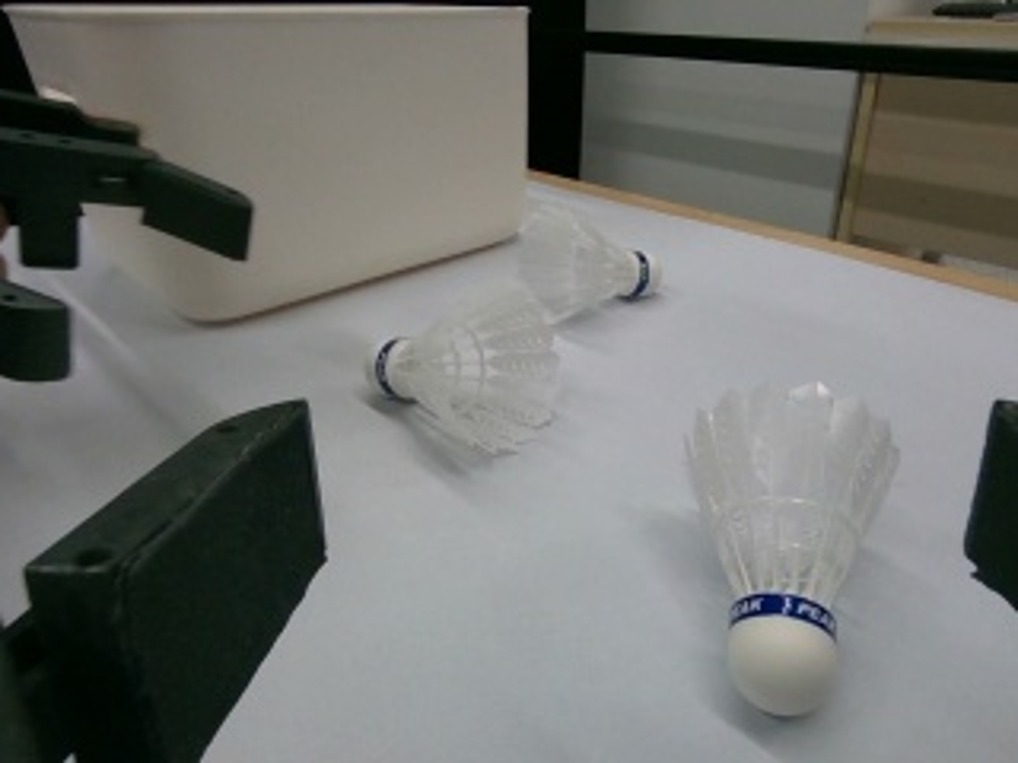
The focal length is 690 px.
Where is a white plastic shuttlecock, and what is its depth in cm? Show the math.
Position in the image: (790, 449)
Endpoints: (779, 389), (834, 673)
Span in the image = sqrt((834 - 779)^2 + (673 - 389)^2) = 289 px
Real span: about 7.4 cm
Distance = focal length * real span / span in the image = 690 * 7.4 / 289 = 17.7 cm
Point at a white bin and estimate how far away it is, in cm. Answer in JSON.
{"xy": [341, 106], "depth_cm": 35.5}
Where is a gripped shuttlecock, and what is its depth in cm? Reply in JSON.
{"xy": [580, 271], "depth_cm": 35.7}
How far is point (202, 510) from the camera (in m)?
0.07
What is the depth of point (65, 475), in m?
0.25
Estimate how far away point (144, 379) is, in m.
0.31
